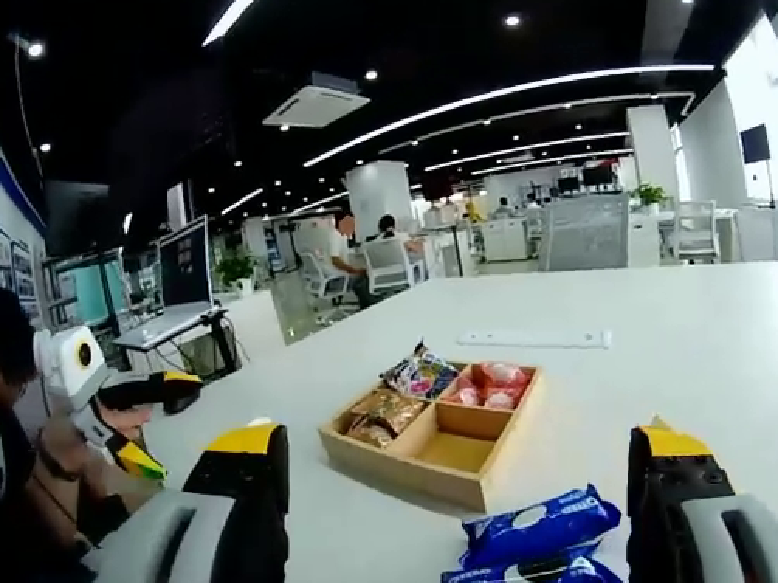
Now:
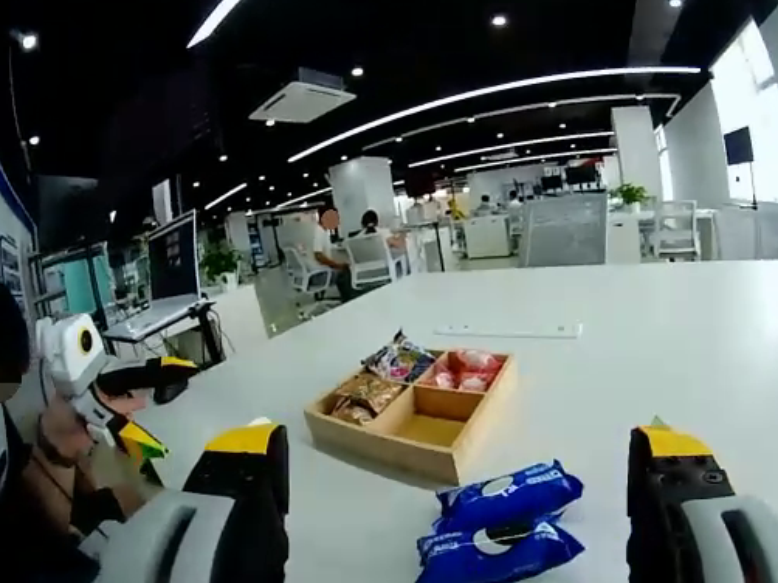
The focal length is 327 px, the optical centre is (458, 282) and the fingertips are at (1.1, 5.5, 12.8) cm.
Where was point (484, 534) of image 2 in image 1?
[515, 570]
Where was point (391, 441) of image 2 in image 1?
[413, 465]
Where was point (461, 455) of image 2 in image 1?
[488, 481]
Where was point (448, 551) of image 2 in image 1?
out of view
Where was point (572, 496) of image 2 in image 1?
[609, 525]
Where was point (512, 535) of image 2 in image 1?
[545, 571]
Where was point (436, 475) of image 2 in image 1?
[461, 502]
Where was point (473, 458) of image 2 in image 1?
[501, 483]
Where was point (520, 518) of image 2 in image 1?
[554, 550]
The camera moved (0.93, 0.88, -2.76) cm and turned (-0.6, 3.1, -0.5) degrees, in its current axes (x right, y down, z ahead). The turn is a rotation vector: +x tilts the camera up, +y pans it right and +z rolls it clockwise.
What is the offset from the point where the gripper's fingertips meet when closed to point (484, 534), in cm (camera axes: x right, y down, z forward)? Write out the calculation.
In image 1: (515, 570)
Lens distortion: too large to triangulate
Depth ~ 17.2 cm
Right of the camera ~ 1.7 cm
Down from the camera ~ 17.0 cm
Offset = (right, down, depth) - fingertips = (1.7, 17.0, 17.2) - (1.1, 5.5, 12.8) = (0.6, 11.5, 4.4) cm
If I closed now, would that point be between the fingertips? no
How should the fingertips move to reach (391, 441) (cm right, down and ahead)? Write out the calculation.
In image 1: (413, 465)
Lens distortion: too large to triangulate
Depth ~ 28.6 cm
Right of the camera ~ -6.5 cm
Down from the camera ~ 15.4 cm
Offset = (right, down, depth) - fingertips = (-6.5, 15.4, 28.6) - (1.1, 5.5, 12.8) = (-7.6, 9.9, 15.8) cm
If I closed now, would that point be between the fingertips? no
